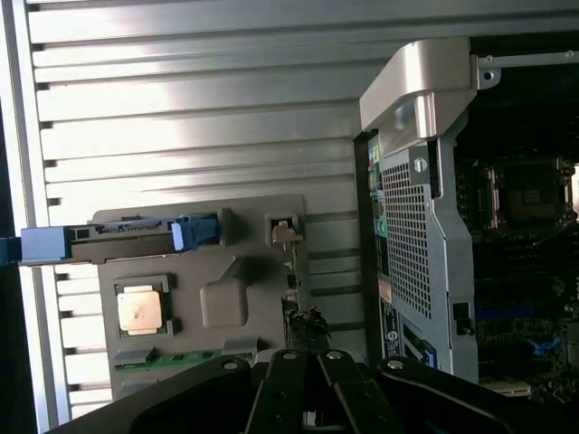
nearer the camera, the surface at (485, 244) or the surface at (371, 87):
the surface at (371, 87)
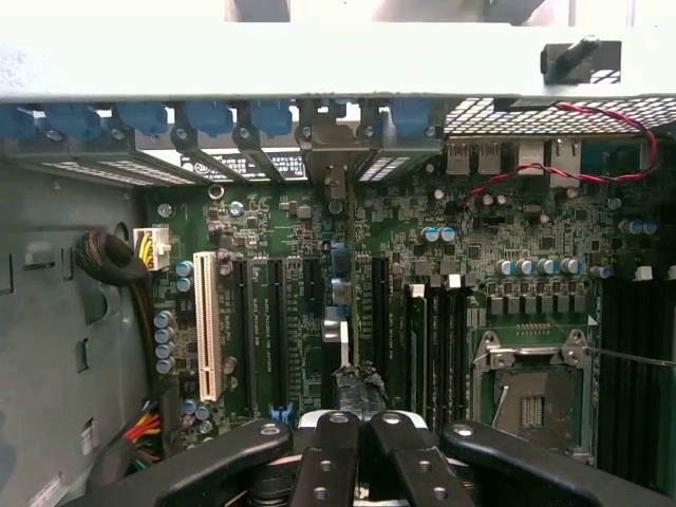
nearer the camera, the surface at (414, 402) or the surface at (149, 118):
the surface at (149, 118)
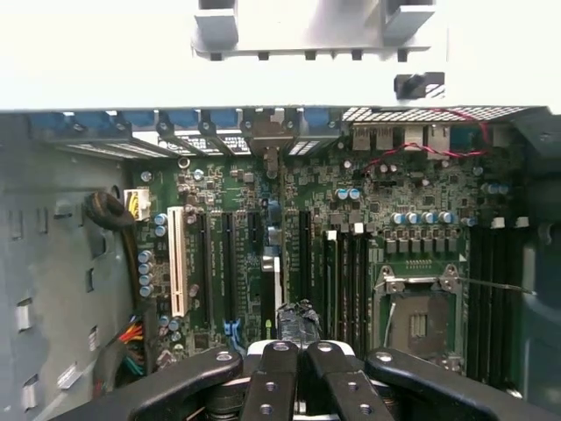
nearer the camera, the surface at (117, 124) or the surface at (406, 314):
the surface at (117, 124)
